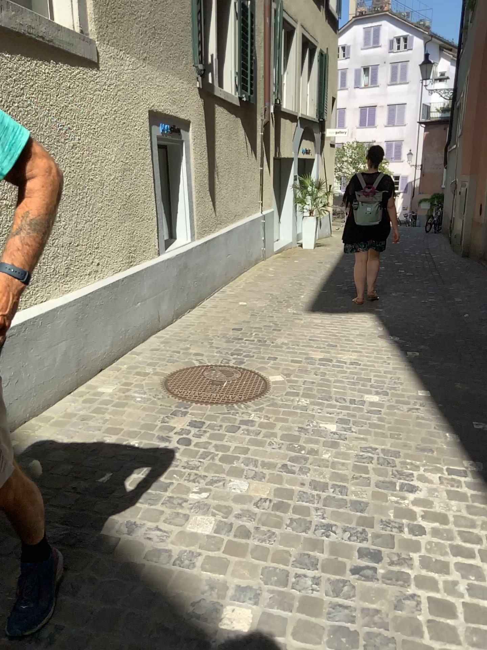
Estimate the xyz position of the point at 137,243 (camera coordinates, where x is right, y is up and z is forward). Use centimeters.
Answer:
(-86, 63, 431)

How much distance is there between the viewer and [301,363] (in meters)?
3.96

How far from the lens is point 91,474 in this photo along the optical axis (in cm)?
241

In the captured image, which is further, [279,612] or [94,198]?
[94,198]

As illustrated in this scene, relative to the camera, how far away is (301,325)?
4941mm

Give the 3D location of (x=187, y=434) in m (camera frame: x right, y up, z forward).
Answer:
(-0.30, -0.58, 2.81)

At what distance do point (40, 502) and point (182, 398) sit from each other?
1.67 meters

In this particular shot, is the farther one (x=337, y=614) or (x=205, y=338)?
(x=205, y=338)

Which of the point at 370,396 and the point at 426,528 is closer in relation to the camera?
the point at 426,528

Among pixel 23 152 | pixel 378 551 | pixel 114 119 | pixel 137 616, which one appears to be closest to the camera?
pixel 23 152

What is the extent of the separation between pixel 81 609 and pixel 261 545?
65 centimetres

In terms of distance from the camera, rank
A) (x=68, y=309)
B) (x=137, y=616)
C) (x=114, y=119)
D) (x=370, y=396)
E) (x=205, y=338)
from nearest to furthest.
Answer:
(x=137, y=616), (x=68, y=309), (x=370, y=396), (x=114, y=119), (x=205, y=338)

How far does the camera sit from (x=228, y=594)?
1.77 m

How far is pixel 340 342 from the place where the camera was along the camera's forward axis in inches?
176

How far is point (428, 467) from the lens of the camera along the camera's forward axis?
101 inches

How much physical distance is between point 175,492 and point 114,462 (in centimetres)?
38

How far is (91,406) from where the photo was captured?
3.11 meters

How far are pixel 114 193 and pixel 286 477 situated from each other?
2.43 metres

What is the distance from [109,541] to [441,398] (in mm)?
2262

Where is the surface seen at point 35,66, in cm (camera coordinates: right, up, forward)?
(-112, 138, 291)

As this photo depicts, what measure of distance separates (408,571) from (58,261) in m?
2.52

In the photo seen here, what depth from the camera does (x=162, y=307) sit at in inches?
189

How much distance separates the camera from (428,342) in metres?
4.50
